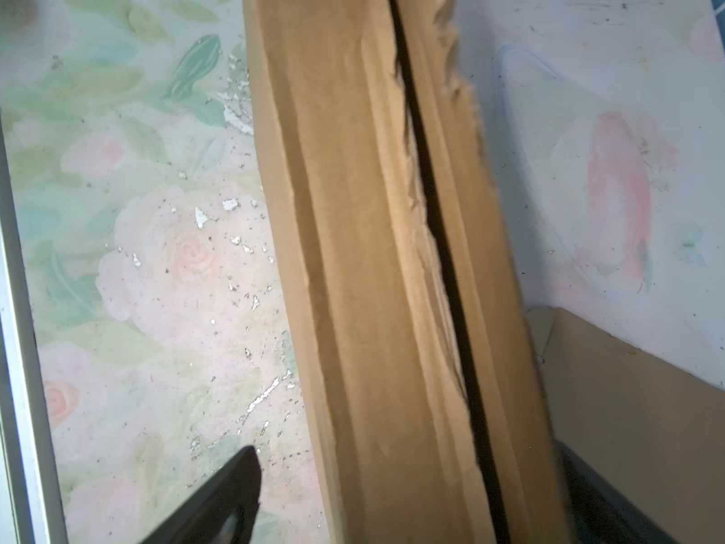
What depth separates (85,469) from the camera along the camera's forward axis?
23.9 centimetres

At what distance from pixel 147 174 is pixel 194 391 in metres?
0.163

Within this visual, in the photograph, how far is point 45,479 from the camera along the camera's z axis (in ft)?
0.779

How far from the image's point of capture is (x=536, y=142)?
0.959 ft

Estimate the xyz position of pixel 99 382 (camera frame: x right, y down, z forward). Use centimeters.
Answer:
(-19.1, 7.7, 24.6)

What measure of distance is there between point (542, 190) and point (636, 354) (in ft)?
0.587

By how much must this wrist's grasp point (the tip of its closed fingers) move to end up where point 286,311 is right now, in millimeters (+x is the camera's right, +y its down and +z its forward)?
(-70, -23, 167)

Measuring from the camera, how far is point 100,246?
0.844ft

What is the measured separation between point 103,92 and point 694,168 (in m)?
0.568

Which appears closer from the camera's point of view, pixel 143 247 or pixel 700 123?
pixel 143 247

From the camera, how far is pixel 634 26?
0.317m

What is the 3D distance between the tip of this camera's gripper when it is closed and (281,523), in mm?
210

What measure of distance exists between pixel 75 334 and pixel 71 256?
5.4 cm

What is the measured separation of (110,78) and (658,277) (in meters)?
0.525

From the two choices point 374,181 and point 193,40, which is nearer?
point 374,181

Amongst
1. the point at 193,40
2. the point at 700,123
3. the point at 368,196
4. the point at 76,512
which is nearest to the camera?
the point at 368,196

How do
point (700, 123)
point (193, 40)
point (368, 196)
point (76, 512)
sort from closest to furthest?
point (368, 196)
point (76, 512)
point (193, 40)
point (700, 123)

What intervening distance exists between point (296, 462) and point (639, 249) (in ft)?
1.242

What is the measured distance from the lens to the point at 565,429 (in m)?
0.261

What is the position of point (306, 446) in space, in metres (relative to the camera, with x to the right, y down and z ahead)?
(-0.043, 0.131, 0.248)

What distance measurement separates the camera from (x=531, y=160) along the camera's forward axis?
0.290 m

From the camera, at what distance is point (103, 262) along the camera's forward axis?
25.6 centimetres

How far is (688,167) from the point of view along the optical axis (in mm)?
302

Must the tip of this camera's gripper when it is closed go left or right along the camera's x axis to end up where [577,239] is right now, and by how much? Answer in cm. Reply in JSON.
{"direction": "right", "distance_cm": 20.5}

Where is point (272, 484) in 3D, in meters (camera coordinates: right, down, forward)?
(-0.069, 0.156, 0.243)

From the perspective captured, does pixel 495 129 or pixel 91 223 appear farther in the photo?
pixel 495 129

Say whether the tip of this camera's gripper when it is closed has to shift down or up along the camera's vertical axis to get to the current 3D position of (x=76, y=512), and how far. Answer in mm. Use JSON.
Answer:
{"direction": "down", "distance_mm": 105}
